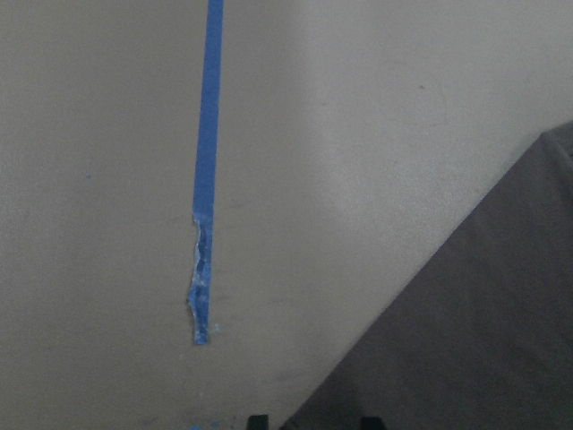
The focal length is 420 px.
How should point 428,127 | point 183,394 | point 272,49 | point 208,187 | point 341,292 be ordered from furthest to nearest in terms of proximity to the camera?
1. point 272,49
2. point 428,127
3. point 208,187
4. point 341,292
5. point 183,394

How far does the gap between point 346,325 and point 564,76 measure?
0.687ft

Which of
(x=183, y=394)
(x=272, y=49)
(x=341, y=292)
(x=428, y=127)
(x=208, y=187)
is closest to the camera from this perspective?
(x=183, y=394)

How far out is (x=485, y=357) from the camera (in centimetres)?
17.4

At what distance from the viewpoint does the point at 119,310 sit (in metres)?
0.175

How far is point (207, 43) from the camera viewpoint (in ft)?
0.818

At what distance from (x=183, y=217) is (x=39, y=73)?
12.6 cm

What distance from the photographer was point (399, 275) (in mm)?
189

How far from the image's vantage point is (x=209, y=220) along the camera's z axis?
7.72 inches

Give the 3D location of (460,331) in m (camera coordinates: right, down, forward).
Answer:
(0.075, 0.049, 0.179)

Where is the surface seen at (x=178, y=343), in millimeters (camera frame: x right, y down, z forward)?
(-44, 52, 170)

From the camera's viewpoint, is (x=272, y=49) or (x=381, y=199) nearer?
(x=381, y=199)

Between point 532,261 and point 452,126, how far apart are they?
0.082 m

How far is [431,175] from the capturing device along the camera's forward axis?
215mm

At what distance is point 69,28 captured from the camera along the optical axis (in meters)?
0.250

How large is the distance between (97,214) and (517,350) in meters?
0.196

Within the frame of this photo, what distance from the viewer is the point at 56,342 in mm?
168

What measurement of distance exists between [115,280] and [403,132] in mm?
163

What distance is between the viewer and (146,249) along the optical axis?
7.40 inches

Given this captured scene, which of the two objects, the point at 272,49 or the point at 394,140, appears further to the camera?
the point at 272,49

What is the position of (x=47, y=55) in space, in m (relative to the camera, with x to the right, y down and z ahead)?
(-0.138, -0.093, 0.239)

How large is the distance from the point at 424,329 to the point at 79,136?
0.192 metres
